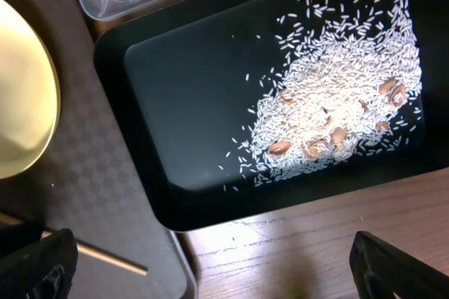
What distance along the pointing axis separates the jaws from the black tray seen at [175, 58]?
197 millimeters.
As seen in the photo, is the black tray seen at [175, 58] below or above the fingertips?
Above.
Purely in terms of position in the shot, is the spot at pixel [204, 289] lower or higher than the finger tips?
Lower.
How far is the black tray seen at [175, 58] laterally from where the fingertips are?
33 millimeters left.
